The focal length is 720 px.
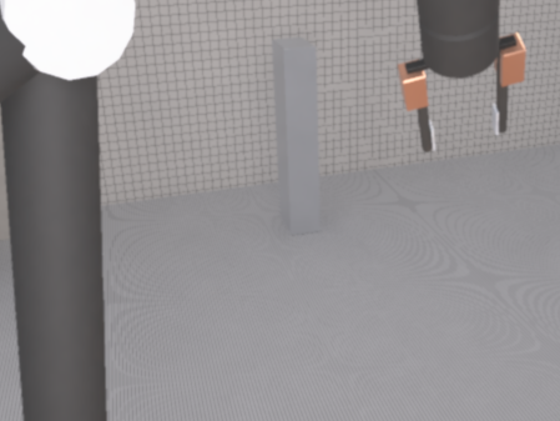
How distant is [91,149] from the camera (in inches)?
18.88

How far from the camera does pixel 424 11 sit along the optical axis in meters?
0.561

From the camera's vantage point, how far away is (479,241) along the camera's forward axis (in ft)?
8.744

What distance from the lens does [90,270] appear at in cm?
50.3

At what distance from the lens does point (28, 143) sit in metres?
0.458

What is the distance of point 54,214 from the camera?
1.556 ft

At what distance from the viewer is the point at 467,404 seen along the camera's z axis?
1827 mm

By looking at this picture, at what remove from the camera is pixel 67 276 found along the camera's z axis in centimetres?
49.1
